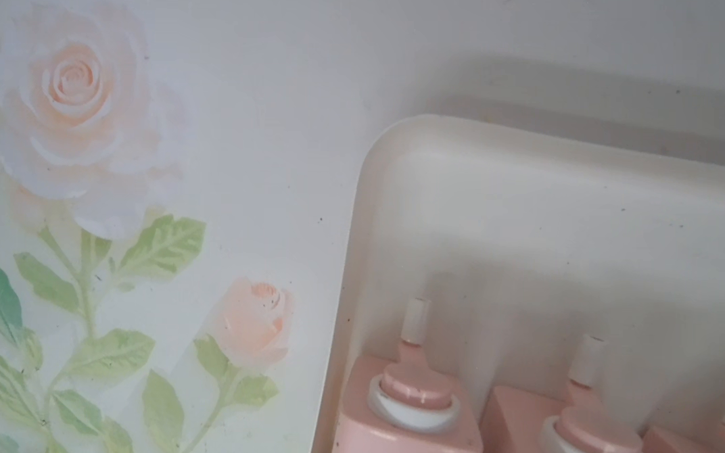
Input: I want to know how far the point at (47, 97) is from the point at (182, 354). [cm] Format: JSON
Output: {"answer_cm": 15.0}
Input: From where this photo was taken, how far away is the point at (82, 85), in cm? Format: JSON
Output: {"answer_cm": 23.9}
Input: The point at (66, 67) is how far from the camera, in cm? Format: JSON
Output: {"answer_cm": 24.0}
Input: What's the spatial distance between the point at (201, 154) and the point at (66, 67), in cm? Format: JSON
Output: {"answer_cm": 8.5}
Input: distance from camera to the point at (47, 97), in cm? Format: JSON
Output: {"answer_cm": 24.1}
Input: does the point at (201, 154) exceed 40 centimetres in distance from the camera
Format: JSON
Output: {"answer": false}
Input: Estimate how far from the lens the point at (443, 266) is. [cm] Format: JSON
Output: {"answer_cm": 22.7}
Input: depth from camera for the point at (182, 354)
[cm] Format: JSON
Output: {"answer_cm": 24.4}
